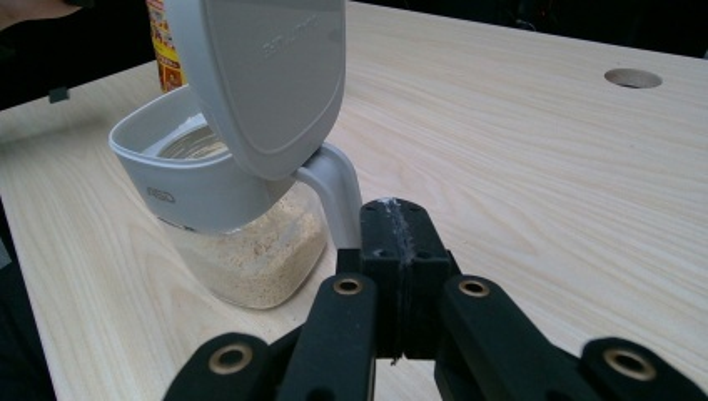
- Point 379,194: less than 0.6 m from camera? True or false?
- True
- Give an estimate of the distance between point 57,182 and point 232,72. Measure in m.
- 0.329 m
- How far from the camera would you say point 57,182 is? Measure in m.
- 0.328 m
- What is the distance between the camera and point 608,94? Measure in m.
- 0.347 m
